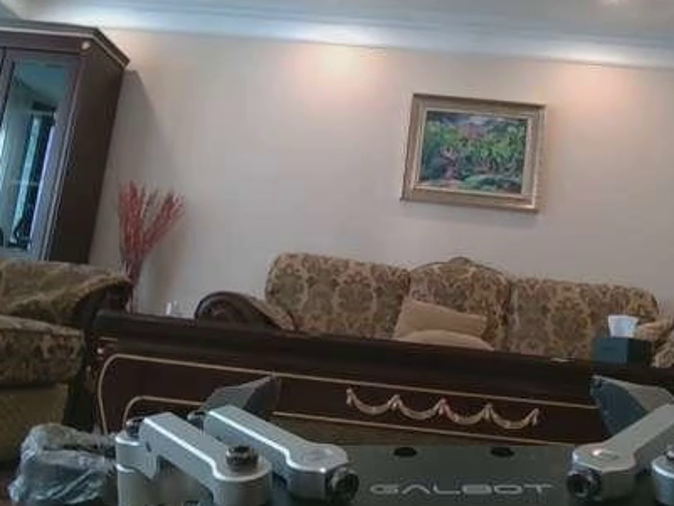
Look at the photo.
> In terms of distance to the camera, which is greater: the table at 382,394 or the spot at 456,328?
The spot at 456,328 is further.
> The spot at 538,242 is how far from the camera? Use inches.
I'd estimate 146.0 in.
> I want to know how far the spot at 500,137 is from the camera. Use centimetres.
Its depth is about 383.2 cm.
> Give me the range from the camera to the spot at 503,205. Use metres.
Approximately 3.767 m.
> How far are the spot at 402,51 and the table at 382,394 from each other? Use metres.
Roughly 2.926 m in a straight line.
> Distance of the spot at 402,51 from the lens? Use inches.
I'd say 158.4 in.
